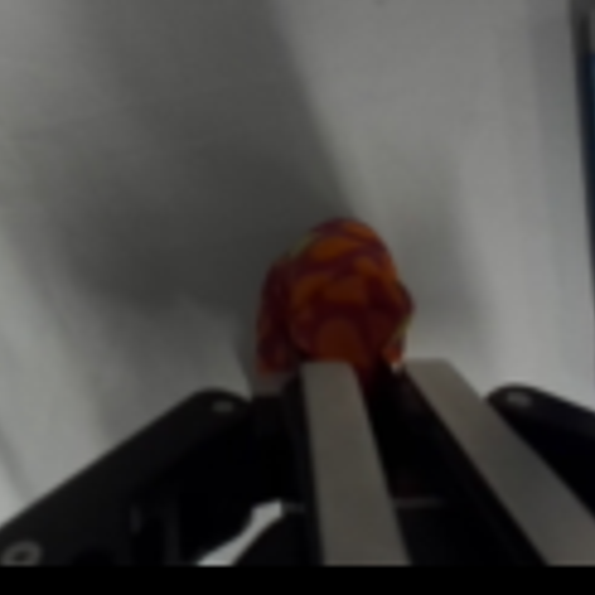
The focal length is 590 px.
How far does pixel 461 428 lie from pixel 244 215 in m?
0.089

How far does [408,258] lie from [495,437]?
0.281 feet

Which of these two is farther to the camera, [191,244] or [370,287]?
[191,244]

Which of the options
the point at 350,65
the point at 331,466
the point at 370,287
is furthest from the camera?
the point at 350,65

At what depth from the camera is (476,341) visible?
0.188 metres

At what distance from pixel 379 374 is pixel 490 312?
0.227ft

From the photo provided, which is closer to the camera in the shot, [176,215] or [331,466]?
[331,466]

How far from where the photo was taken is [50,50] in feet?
0.473

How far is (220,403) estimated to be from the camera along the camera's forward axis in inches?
4.30

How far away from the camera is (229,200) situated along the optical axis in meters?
0.164

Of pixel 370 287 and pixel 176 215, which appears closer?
pixel 370 287

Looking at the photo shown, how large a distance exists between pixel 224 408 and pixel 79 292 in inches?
3.12

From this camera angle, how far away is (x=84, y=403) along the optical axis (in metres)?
0.177

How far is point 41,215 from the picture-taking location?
0.514ft

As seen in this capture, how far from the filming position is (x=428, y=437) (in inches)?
4.09

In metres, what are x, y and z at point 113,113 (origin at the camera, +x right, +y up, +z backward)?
(-0.050, 0.050, -0.151)

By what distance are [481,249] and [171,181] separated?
92mm

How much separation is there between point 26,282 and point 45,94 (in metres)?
0.054

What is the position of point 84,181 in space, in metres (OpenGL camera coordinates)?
(-0.059, 0.033, -0.156)

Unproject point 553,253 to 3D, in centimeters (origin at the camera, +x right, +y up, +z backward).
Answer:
(7.4, 1.3, -18.3)

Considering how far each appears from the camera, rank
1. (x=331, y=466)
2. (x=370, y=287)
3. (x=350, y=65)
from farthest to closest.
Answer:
(x=350, y=65) → (x=370, y=287) → (x=331, y=466)

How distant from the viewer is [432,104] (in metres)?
0.164

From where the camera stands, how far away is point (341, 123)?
0.531 ft
